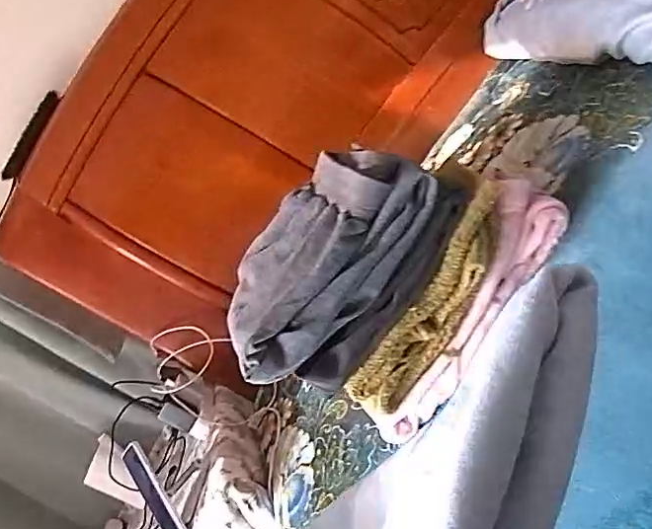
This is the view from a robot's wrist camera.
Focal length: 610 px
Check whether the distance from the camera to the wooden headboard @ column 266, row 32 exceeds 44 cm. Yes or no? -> Yes
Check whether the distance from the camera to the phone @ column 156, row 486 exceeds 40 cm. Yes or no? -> Yes
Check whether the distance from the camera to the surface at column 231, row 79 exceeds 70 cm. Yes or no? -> Yes
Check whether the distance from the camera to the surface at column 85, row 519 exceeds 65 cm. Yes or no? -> Yes
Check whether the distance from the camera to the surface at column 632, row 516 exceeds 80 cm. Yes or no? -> No
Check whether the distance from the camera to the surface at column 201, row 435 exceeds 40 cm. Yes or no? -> Yes
